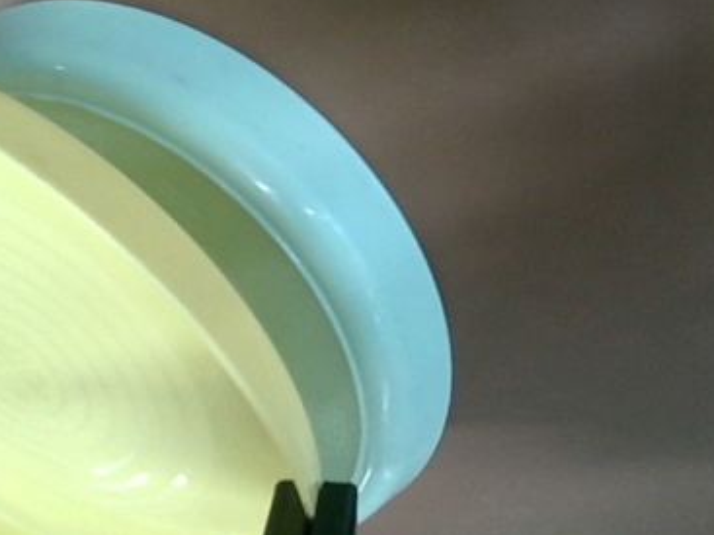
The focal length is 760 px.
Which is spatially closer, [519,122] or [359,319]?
[519,122]

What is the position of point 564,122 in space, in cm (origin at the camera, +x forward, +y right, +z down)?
(15.0, 4.2, -2.9)

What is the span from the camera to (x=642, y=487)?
7.57 inches

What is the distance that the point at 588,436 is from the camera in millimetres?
191

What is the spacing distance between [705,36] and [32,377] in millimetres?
159

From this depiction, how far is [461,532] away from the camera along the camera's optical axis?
23.0cm

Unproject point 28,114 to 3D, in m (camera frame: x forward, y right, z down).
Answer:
(0.121, -0.053, -0.025)

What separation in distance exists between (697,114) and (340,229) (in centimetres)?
7.7

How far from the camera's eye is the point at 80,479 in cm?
19.7

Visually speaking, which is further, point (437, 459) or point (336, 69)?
point (437, 459)

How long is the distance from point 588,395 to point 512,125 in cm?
7.1

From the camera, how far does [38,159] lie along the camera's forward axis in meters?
0.12

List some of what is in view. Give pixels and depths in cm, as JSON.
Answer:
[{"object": "green plate", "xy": [326, 231], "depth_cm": 16.8}]

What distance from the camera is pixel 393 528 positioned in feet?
0.79

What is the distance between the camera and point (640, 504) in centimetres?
19.6

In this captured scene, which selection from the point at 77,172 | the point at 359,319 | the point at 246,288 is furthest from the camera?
the point at 359,319

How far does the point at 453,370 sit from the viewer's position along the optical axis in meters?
0.20
